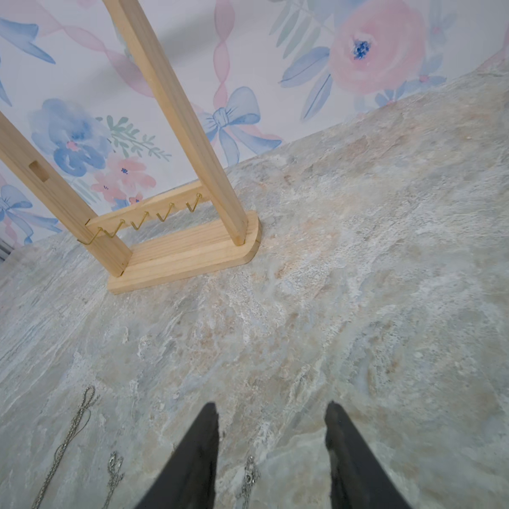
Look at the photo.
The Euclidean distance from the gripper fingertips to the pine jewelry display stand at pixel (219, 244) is 31.8cm.
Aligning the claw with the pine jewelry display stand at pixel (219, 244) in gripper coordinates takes 8.2cm left and 7.8cm down.
